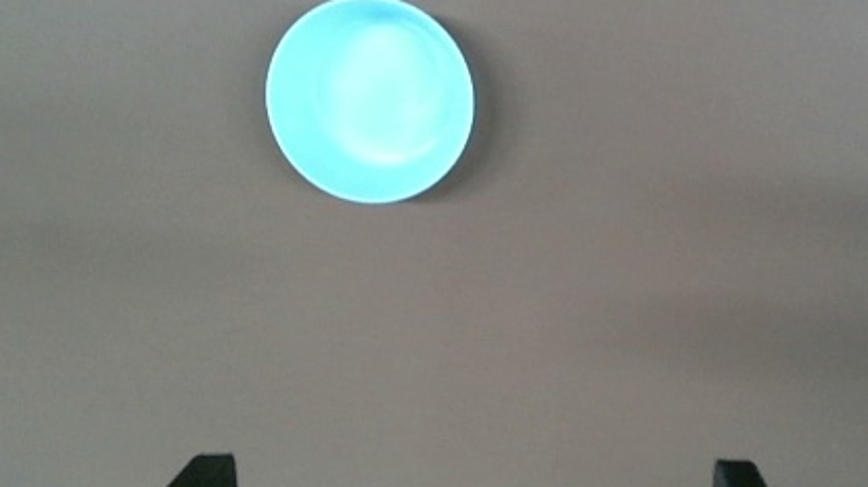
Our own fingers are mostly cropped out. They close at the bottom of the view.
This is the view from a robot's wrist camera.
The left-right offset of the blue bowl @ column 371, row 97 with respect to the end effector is 8.8 cm left.
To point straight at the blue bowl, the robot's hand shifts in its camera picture up.
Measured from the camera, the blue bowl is 50.3 cm away.
